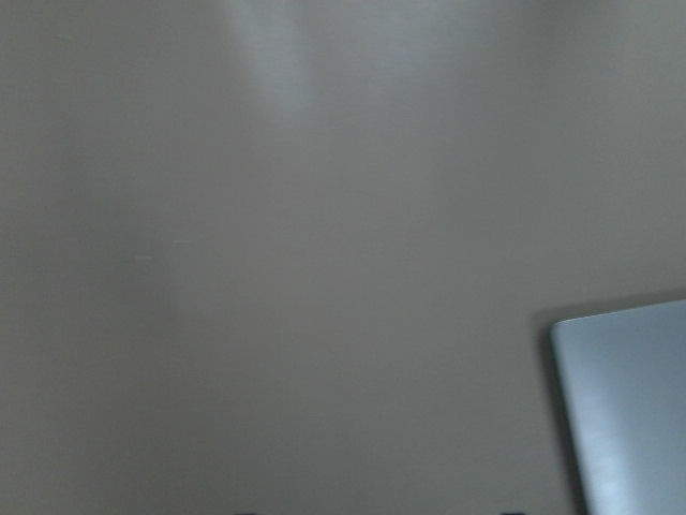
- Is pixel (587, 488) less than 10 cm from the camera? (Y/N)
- N
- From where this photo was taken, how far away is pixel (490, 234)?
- Somewhere near 35.3 cm.
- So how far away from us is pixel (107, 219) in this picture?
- Looks like 32.7 cm.
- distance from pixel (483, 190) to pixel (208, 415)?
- Approximately 24.2 cm.
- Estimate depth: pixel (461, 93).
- The camera is 36.3 cm from pixel (461, 93).
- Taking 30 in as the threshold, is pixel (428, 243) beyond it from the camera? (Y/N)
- N
